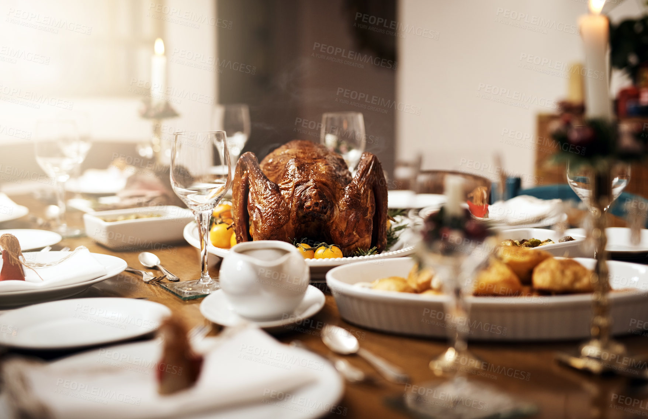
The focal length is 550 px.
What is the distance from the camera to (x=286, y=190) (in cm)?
119

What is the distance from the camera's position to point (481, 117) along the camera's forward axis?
470cm

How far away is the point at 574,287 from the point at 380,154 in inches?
197

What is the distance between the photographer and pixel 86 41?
4.96 m

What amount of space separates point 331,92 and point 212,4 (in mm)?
1356

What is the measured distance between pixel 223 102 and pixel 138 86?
2.63 ft

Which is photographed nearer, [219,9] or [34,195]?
[34,195]

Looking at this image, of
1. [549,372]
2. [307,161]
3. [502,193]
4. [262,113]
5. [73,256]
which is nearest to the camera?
[502,193]

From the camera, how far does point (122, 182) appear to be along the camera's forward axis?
2166 mm

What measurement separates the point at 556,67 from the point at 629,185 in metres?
1.14

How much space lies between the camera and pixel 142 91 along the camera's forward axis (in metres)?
5.19

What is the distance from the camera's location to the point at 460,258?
54 cm

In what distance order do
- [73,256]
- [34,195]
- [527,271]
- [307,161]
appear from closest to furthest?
[527,271]
[73,256]
[307,161]
[34,195]

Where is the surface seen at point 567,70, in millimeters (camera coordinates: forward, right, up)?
(4004, 1771, 1013)

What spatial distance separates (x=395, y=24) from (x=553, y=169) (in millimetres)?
2389

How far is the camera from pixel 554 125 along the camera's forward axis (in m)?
0.59

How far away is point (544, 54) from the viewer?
4.19 meters

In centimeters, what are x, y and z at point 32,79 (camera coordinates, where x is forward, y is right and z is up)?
(483, -255, 114)

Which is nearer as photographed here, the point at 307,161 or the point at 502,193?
the point at 502,193

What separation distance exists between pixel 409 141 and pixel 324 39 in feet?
4.18

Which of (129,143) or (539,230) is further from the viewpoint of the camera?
(129,143)

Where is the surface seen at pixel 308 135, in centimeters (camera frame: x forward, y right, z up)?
(541, -15, 73)

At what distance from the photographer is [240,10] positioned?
16.3 ft
